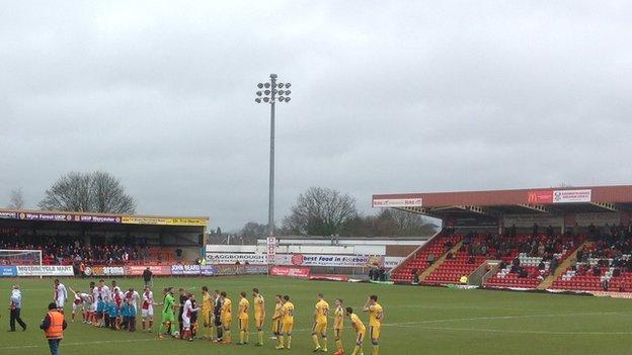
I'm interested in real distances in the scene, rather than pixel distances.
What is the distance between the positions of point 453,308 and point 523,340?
1343 cm

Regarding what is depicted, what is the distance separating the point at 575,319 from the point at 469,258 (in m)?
32.7

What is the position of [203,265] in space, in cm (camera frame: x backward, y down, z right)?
(-7619, 785, -1006)

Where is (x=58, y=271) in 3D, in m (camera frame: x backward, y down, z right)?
(-66.31, 7.30, -19.99)

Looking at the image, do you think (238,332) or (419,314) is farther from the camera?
(419,314)

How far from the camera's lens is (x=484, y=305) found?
4375cm

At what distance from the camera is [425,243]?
250 feet

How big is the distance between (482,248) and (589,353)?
1789 inches

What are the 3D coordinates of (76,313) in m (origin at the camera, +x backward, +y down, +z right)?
(-35.34, 5.61, -9.90)

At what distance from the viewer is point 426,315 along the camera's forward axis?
3794 centimetres

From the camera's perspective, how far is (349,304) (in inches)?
1710

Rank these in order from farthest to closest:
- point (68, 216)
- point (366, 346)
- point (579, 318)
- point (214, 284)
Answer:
point (68, 216) > point (214, 284) > point (579, 318) > point (366, 346)

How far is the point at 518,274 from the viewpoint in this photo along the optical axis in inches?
2511

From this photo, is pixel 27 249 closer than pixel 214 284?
No

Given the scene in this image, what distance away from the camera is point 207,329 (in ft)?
93.3

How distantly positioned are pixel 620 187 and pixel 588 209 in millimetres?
7543

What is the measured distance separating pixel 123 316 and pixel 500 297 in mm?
27537

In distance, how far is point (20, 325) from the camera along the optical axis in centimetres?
2978

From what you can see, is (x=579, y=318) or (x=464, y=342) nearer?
(x=464, y=342)

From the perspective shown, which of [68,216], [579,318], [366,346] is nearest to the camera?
[366,346]

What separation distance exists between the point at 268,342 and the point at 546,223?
47943mm

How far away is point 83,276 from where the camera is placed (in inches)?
2579

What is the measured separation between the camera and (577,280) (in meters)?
59.9
